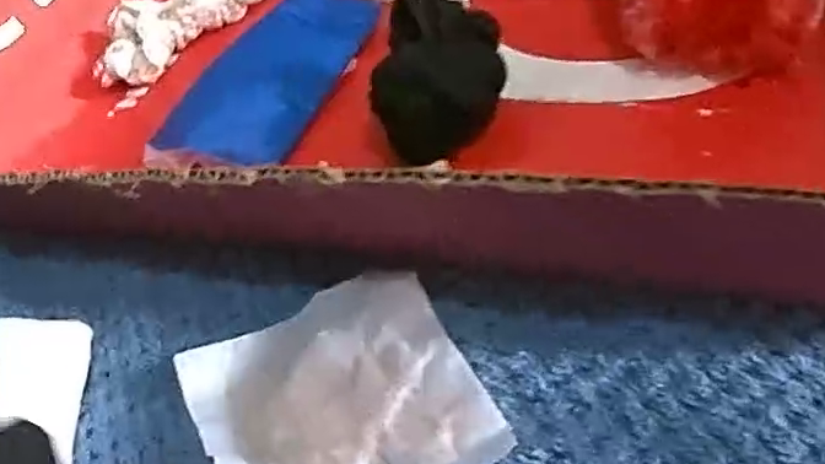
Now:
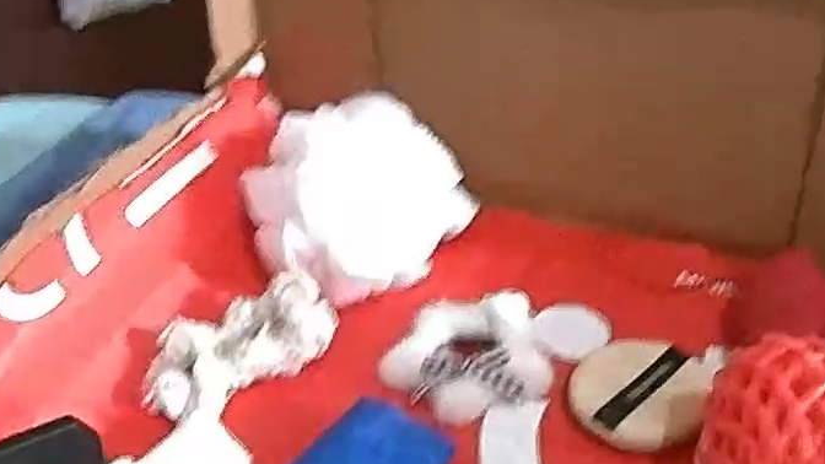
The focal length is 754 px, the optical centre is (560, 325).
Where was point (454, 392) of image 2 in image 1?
out of view
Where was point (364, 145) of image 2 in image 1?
out of view
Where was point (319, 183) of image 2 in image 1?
out of view
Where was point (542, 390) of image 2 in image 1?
out of view
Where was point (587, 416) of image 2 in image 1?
out of view
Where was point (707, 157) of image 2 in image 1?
out of view
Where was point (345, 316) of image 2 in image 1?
out of view
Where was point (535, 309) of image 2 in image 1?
out of view
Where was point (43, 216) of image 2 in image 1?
out of view
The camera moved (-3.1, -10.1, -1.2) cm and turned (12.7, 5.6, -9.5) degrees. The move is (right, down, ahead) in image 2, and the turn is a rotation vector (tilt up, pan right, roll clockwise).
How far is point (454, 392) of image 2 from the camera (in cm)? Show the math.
Same point in image 1: out of view, so can't triangulate
Depth by eye ≈ 25.9 cm
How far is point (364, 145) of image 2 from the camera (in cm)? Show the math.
Same point in image 1: out of view, so can't triangulate
Depth by eye ≈ 29.2 cm
